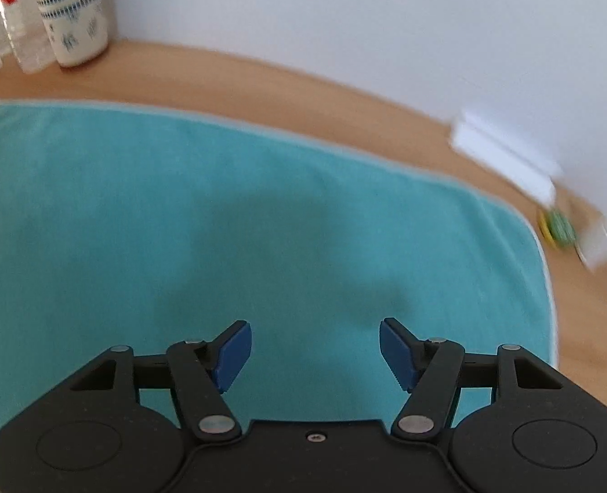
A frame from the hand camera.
Input: How far away does the table at (366, 103) sit from the point where this was shot? Answer in centimetres. A rough figure will do.
Output: 27 centimetres
Input: What is the distance between the camera and the towel at (229, 207)? Answer in centimetres. A rough figure will do.
Output: 20 centimetres
Input: How far away from the viewer does the surface at (494, 131) sit? Answer in centimetres. A rough figure will do.
Output: 27 centimetres
Input: distance camera the surface at (65, 247)
Answer in centimetres. A rough figure will do.
Output: 17 centimetres
Input: Now determine: the surface at (351, 351) or the surface at (433, 229), which is farther from the camera?
Output: the surface at (433, 229)
Input: I want to know how far the surface at (216, 478) is from the camera. Answer in centimetres. A rough figure will do.
Output: 4 centimetres
